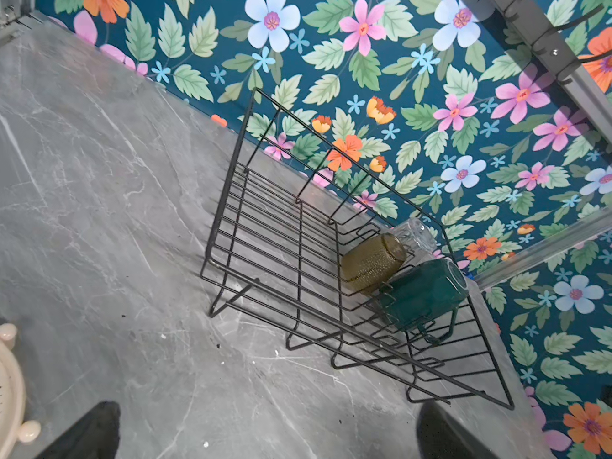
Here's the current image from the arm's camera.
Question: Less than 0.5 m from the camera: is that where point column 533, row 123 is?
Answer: No

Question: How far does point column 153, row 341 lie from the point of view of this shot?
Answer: About 0.287 m.

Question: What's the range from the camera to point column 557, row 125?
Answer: I'd estimate 0.666 m.

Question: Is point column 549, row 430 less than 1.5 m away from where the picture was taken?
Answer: Yes

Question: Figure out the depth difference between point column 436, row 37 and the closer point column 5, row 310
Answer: 0.323 m farther.

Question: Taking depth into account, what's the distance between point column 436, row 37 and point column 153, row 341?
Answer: Looks like 0.600 m.

